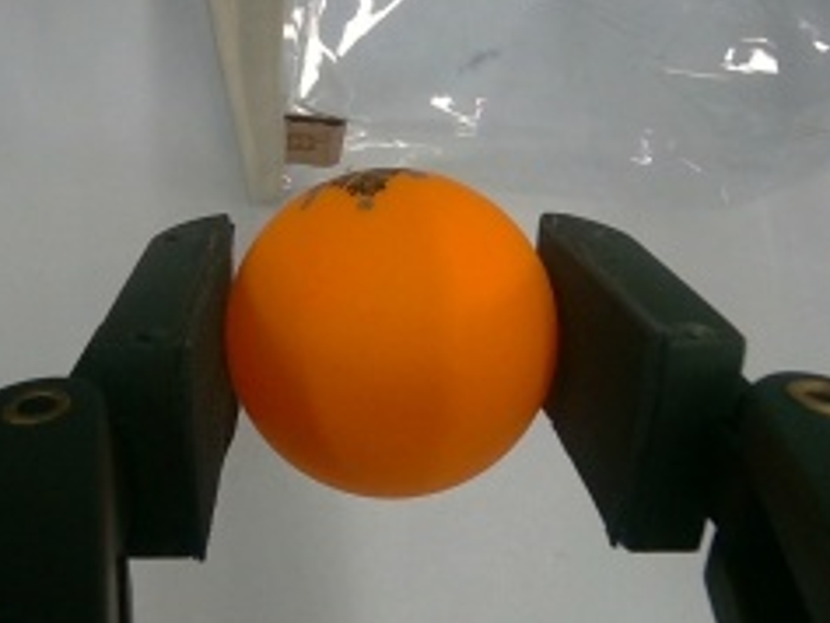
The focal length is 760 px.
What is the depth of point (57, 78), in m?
0.281
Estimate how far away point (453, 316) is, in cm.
8.8
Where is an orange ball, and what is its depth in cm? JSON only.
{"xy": [390, 337], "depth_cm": 8.7}
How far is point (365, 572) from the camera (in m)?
0.252
